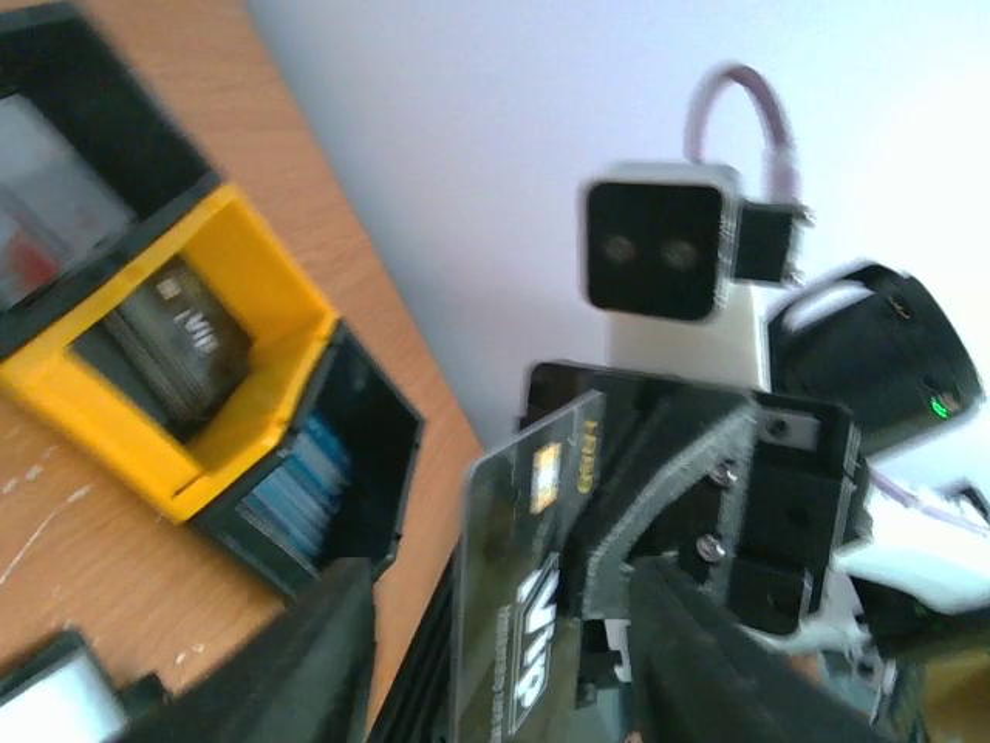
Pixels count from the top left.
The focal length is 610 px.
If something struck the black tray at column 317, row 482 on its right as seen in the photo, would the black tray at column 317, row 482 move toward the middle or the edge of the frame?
the edge

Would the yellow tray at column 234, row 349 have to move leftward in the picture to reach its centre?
no

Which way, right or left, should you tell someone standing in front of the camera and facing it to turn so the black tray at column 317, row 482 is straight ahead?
right

